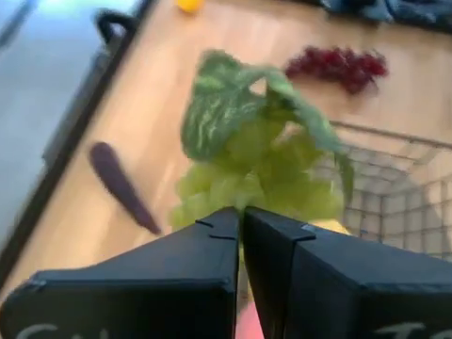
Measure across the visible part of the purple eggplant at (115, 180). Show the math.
Actual size: about 14.2 cm
Endpoints: (95, 145), (143, 227)
Apparent size = sqrt((143 - 95)^2 + (227 - 145)^2) = 95 px
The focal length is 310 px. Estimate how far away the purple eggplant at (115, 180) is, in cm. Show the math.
Depth = focal length * actual size / apparent size = 310 * 14.2 / 95 = 46.3 cm
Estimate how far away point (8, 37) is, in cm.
170.1
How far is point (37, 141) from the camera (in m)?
1.451
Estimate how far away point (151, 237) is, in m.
0.433
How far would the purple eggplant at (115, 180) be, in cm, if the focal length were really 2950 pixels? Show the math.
Depth = focal length * actual size / apparent size = 2950 * 14.2 / 95 = 440.9 cm
